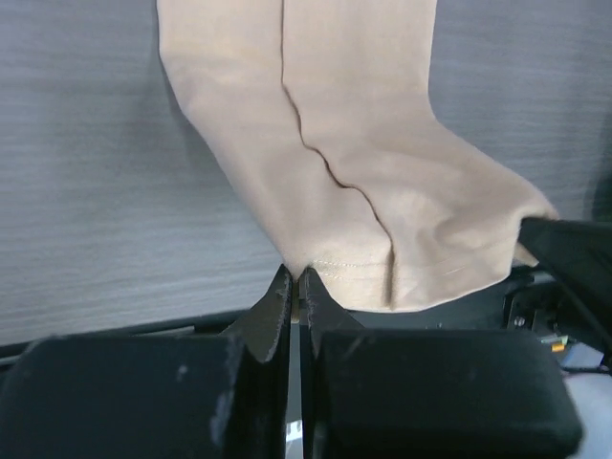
What distance separates point (x=251, y=338) from the camera? 8.1 cm.
Looking at this photo, what's the depth of point (x=462, y=308)? 39.9 cm.
How much distance lies between point (x=270, y=142) and point (x=16, y=119), point to point? 14.7 cm.
Find the depth of point (x=270, y=142). 25.1 cm.
Looking at this photo, would you say point (x=448, y=57) is nearer to the camera than point (x=16, y=119)? Nope.
